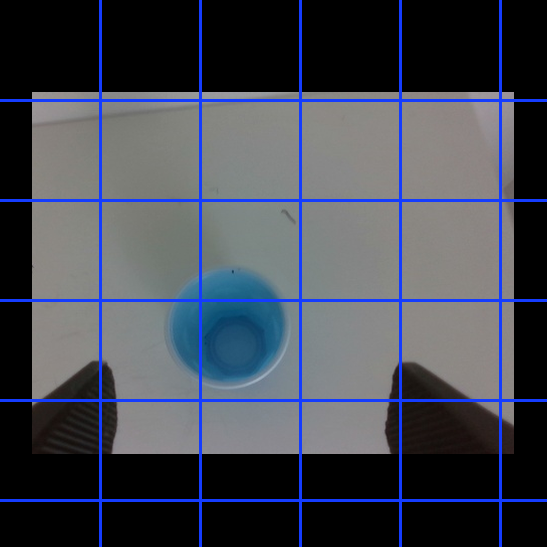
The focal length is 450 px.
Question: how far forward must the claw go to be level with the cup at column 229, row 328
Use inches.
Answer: 7.8 inches.

